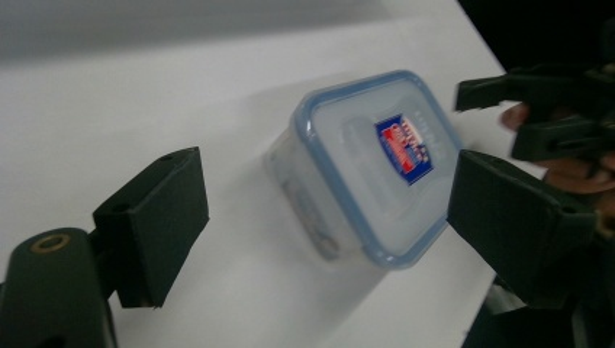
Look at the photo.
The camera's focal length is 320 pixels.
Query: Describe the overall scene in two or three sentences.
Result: A clear plastic box with a blue-rimmed lid sits on a plain white surface, between the dark jaws of a gripper. A blue and red label is on the lid. On the right, part of a hand is visible next to another dark piece, and the corners on that side are dark.
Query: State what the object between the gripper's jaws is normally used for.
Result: It is normally used for storing food or other small items.
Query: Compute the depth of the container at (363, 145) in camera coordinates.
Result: 15.3 centimeters
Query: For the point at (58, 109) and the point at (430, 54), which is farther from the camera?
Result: The point at (430, 54)
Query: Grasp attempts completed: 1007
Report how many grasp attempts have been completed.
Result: 1007 grasp attempts have been completed.
